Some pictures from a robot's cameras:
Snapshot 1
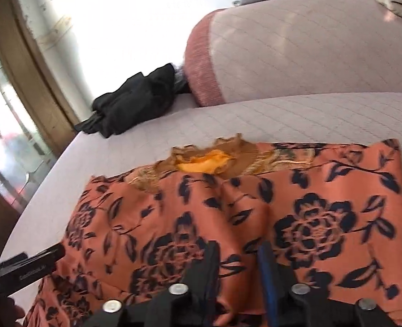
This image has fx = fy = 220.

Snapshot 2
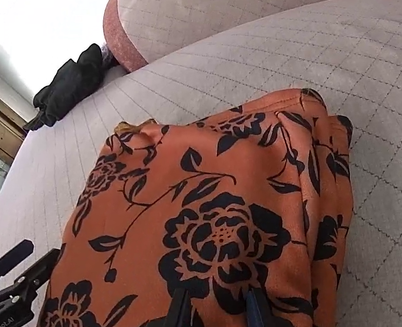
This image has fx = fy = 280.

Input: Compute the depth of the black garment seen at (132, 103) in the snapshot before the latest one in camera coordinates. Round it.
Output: 50cm
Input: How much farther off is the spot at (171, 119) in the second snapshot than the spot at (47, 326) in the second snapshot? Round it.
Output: 21cm
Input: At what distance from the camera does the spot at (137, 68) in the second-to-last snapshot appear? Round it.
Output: 88cm
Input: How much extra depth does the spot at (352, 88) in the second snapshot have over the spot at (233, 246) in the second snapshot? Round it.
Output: 10cm
